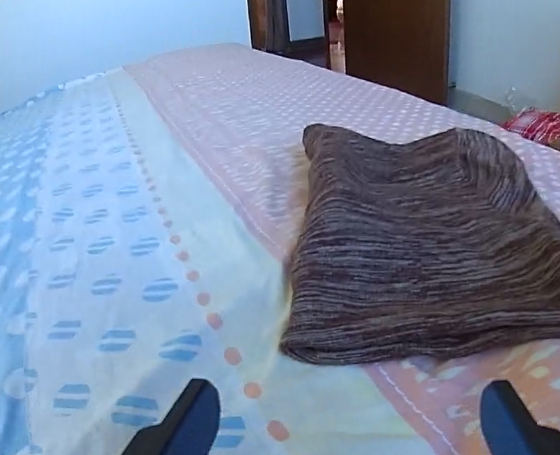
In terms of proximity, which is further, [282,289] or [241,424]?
[282,289]

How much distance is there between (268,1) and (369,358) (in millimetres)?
4325

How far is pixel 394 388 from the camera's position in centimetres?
23.6

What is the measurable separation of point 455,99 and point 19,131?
2.253 meters

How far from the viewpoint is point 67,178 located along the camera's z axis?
23.03 inches

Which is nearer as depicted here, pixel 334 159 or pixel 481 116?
pixel 334 159

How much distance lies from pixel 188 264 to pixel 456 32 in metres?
2.379

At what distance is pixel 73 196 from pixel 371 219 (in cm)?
41.8

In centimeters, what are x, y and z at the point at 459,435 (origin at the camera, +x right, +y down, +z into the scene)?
(9.9, 11.6, 20.3)

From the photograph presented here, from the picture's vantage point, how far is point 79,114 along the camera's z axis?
2.997ft

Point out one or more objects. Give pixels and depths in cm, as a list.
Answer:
- bed (33, 246): 44.1 cm

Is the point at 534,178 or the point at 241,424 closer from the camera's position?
the point at 241,424

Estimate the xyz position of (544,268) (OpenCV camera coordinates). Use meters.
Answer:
(0.170, 0.024, 0.236)

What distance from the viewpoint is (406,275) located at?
0.273 metres

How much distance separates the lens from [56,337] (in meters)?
0.309

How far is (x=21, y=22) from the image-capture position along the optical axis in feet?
5.841

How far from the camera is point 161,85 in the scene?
985 millimetres

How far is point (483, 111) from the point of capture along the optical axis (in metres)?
2.125
